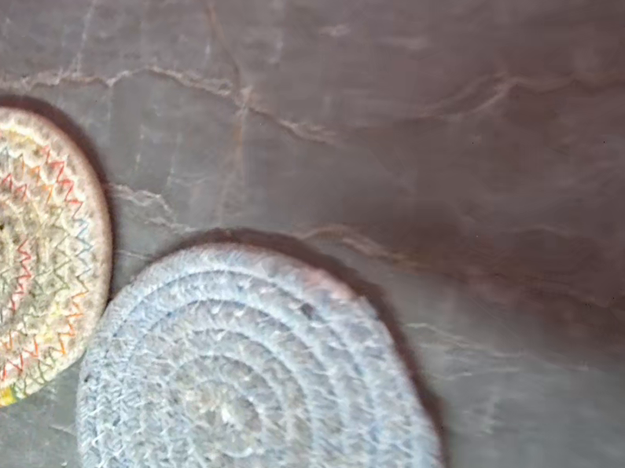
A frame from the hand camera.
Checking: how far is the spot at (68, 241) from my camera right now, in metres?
~0.168 m
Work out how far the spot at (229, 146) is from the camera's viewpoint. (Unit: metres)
~0.168 m
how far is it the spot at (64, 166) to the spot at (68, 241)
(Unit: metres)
~0.025 m
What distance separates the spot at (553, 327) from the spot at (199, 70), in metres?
~0.119 m
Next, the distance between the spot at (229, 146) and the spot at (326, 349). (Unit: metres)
~0.064 m
